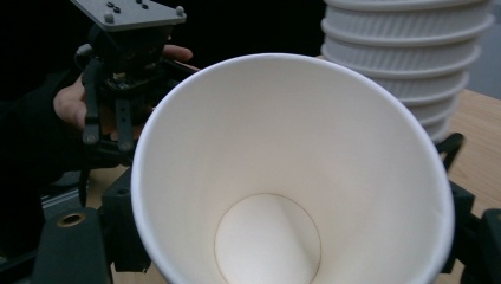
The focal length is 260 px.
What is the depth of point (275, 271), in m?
0.110
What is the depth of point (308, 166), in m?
0.104
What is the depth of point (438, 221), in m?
0.058
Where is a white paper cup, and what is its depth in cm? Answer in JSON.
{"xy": [290, 172], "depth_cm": 11.3}
